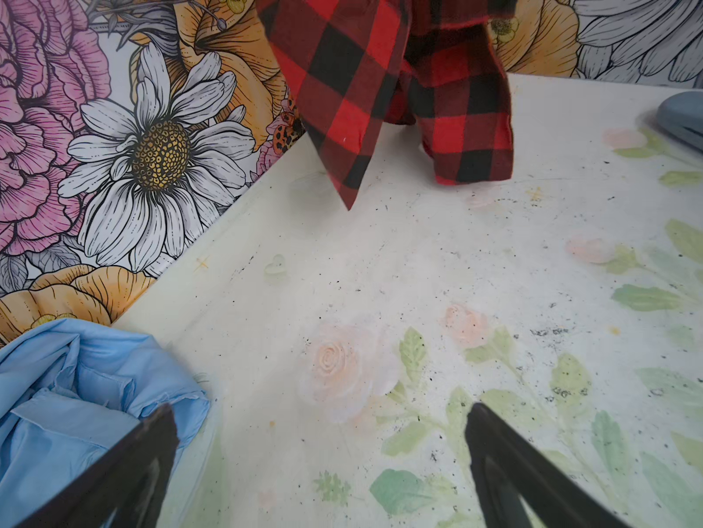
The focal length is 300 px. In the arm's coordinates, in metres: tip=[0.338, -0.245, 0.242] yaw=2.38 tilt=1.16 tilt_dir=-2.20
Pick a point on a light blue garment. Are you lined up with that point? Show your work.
Light blue garment: at (15, 426)
Where the gripper would land if lowered straight down: (396, 479)
Error right in the picture ≈ -0.357 m
Error up in the picture ≈ 0.045 m
Picture right, in the arm's axes = (cos(yaw), sin(yaw)) = (cos(2.38), sin(2.38)) = (-0.724, 0.690)
Picture up, in the arm's axes = (-sin(yaw), cos(yaw)) = (-0.690, -0.724)
Move = error right × picture right + error up × picture up = -0.357 × (-0.724, 0.690) + 0.045 × (-0.690, -0.724) = (0.227, -0.279) m
New position = tip + move = (0.338, -0.245) + (0.227, -0.279) = (0.565, -0.524) m
Distance to move = √(0.227² + (-0.279)²) = 0.360 m
Lined up (within 0.02 m)? 0.360 ≥ 0.02, so no
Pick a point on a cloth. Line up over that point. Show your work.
Cloth: at (364, 53)
Where the gripper would land if lowered straight down: (396, 479)
Error right in the picture ≈ 0.041 m (as if seen from straight overhead; perspective puts the point's pixel left of the landing spot)
Error up in the picture ≈ 0.314 m
Picture right, in the arm's axes = (cos(yaw), sin(yaw)) = (cos(2.38), sin(2.38)) = (-0.724, 0.690)
Picture up, in the arm's axes = (-sin(yaw), cos(yaw)) = (-0.690, -0.724)
Move = error right × picture right + error up × picture up = 0.041 × (-0.724, 0.690) + 0.314 × (-0.690, -0.724) = (-0.246, -0.199) m
New position = tip + move = (0.338, -0.245) + (-0.246, -0.199) = (0.092, -0.444) m
Distance to move = √((-0.246)² + (-0.199)²) = 0.316 m
Lined up to begin with (within 0.02 m)? 0.316 ≥ 0.02, so no
